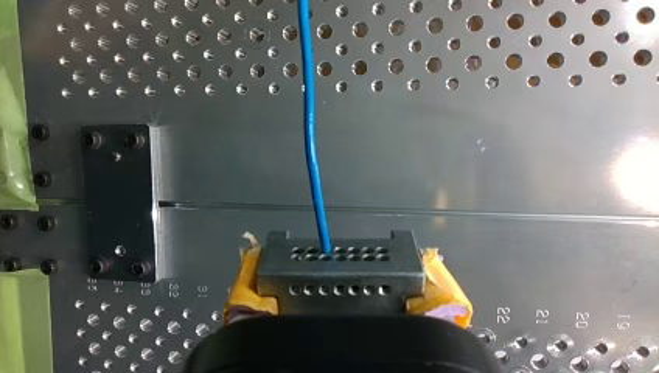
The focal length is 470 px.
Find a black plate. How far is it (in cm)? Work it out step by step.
Pixel: (120, 202)
Edge pixels: (115, 124), (120, 278)
Apparent size = √((120 - 115)² + (278 - 124)²) = 154 px
Real size ≈ 9.8 cm
Distance = focal length · real size / apparent size = 470 · 9.8 / 154 = 29.9 cm
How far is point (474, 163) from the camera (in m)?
0.252
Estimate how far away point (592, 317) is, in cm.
24.8
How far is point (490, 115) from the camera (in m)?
0.248
